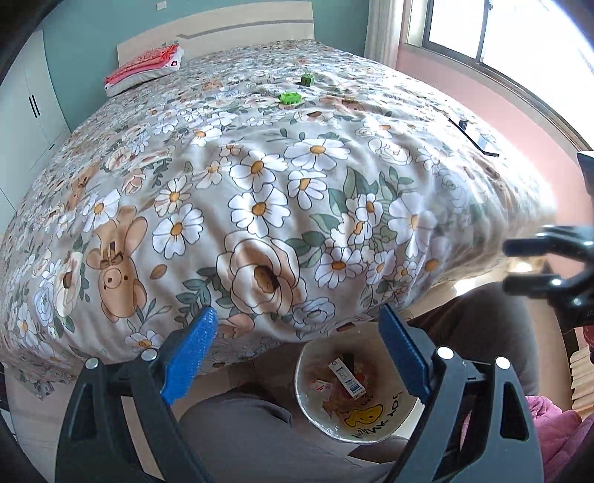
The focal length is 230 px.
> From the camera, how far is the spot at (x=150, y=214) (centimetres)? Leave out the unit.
22.6
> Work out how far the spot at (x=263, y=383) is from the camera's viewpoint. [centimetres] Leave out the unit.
58.3
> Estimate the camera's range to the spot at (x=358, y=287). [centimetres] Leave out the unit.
24.1
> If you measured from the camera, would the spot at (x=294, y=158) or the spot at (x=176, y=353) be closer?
spot at (x=176, y=353)
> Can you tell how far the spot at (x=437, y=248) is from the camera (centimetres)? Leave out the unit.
25.1
